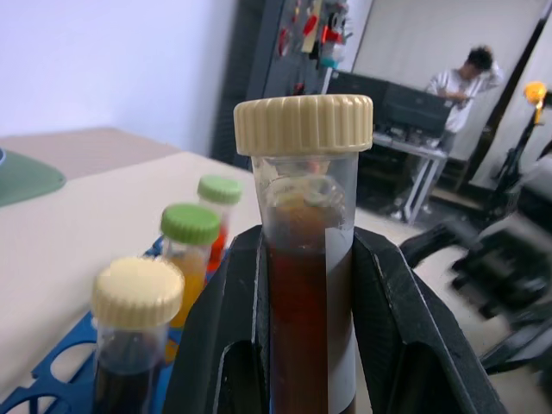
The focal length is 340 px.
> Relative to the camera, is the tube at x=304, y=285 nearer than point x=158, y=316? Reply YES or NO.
YES
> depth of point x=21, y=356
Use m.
I'd estimate 0.219 metres.
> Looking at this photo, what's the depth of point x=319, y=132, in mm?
Its depth is about 71 millimetres.
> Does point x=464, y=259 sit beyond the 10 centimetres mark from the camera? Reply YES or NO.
YES
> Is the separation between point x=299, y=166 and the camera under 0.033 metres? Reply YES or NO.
NO
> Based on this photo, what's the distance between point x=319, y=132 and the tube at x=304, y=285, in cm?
It's about 3.5 centimetres.
